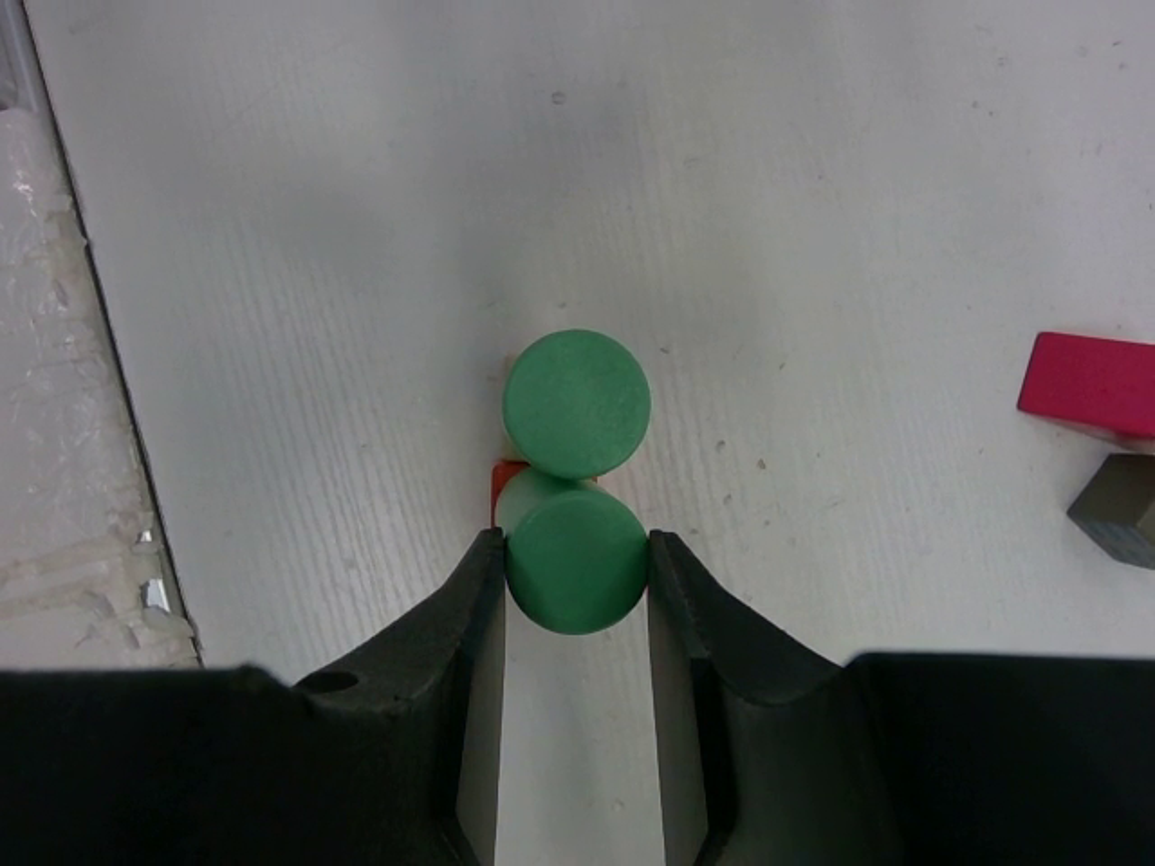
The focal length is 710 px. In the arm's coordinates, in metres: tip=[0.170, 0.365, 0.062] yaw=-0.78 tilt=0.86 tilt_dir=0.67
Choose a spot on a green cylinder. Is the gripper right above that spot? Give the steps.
Green cylinder: pixel (574, 563)
Spot straight below the gripper: (585, 529)
Error right in the image ≈ -0.004 m
Error up in the image ≈ -0.005 m
Image right, in the arm's axes = (cos(yaw), sin(yaw)) = (cos(-0.78), sin(-0.78)) = (0.711, -0.703)
Image up, in the arm's axes = (-sin(yaw), cos(yaw)) = (0.703, 0.711)
Move = error right × image right + error up × image up = -0.004 × (0.711, -0.703) + (-0.005) × (0.703, 0.711) = (-0.006, -0.001) m
Goal = tip + move = (0.170, 0.365) + (-0.006, -0.001) = (0.164, 0.364) m
Length of the move = √((-0.006)² + (-0.001)²) = 0.006 m
Lined up (within 0.02 m)? 0.006 < 0.02, so yes
